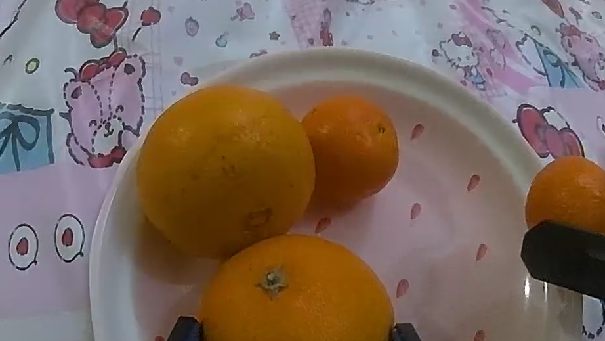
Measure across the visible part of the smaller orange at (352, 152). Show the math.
Physical size ≈ 4.3 cm
Opposite edges: (345, 94), (359, 201)
Size in pixels = sqrt((359 - 345)^2 + (201 - 94)^2) = 108 px
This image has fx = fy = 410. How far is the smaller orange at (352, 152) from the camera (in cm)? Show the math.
Depth = focal length * physical size / size in pixels = 410 * 4.3 / 108 = 16.3 cm
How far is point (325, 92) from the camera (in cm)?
17.6
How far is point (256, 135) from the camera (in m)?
0.12
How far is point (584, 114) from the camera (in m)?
0.20
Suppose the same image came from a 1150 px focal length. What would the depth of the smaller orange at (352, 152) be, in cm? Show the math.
Depth = focal length * physical size / size in pixels = 1150 * 4.3 / 108 = 45.8 cm
